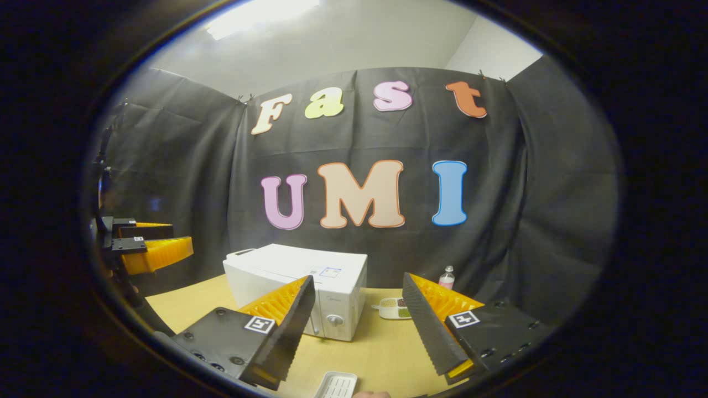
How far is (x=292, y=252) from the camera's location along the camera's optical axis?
0.602m

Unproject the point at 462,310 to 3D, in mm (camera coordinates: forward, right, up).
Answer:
(75, 67, -77)

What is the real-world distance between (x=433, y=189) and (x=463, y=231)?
9.85 inches

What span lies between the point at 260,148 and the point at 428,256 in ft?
3.535

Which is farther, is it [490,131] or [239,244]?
[239,244]

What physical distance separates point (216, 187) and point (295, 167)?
1.829 feet

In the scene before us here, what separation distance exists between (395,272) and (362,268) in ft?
0.995

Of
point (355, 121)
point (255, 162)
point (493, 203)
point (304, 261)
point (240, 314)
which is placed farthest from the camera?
point (255, 162)

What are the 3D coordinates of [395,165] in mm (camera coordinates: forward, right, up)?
(708, 167, 175)

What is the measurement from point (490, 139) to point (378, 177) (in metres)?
0.597

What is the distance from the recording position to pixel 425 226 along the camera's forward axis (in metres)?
0.688

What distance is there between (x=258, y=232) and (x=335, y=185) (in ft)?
1.684

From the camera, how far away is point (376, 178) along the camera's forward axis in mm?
725

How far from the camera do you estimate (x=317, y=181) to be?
2.581 ft

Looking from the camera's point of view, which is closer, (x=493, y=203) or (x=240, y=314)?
(x=240, y=314)

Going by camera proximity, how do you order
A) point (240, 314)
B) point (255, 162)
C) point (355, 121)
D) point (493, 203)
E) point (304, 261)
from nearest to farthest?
point (240, 314)
point (304, 261)
point (493, 203)
point (355, 121)
point (255, 162)

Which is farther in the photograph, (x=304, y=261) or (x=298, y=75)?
(x=298, y=75)

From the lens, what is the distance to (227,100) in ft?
2.759

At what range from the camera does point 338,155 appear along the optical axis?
769 mm

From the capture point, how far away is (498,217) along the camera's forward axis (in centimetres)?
60.6

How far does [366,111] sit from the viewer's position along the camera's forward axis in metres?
0.741

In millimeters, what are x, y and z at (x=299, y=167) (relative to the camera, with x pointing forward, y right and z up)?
(810, -269, 191)

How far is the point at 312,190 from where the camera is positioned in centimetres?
79.2
